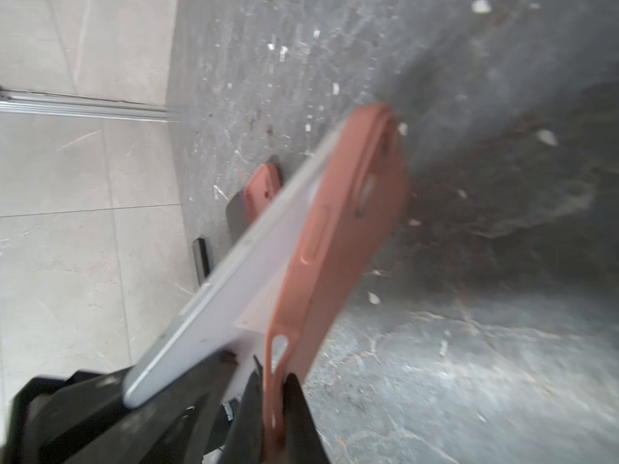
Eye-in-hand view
Operator: When you look at this photo, can you tell me which of the two, pixel (309,399) or pixel (479,340), is positioned farther away from the camera that took it?
Robot: pixel (309,399)
Operator: Does pixel (490,276) appear deeper in the image than pixel (226,137)? (yes/no)
Robot: no
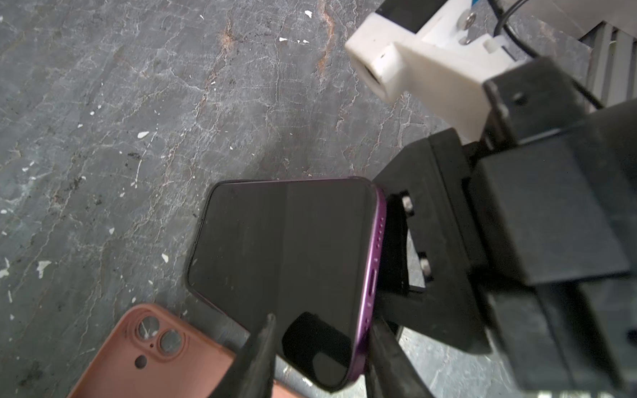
Operator: When you look at this photo, can you tell me which of the two, pixel (233,291) or pixel (117,214), is positioned farther away from the camera that took it?
Robot: pixel (117,214)
Operator: Does pixel (212,167) appear deeper in the image than pixel (388,75)? (yes/no)
Robot: yes
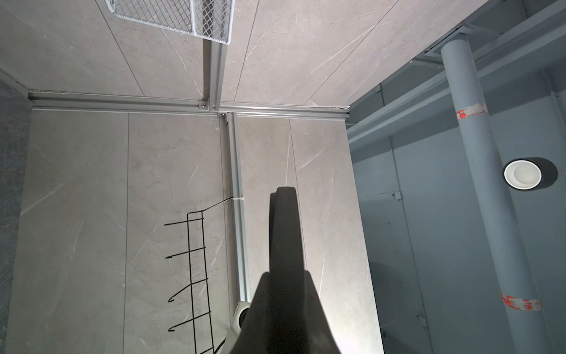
Operator: When you look at this photo, can you tell me which of the two, pixel (478,5) or pixel (61,127), is positioned farther away from the camera that took it?
Robot: pixel (61,127)
Operator: Does pixel (126,208) appear deeper in the image than pixel (390,44)? (yes/no)
Robot: yes
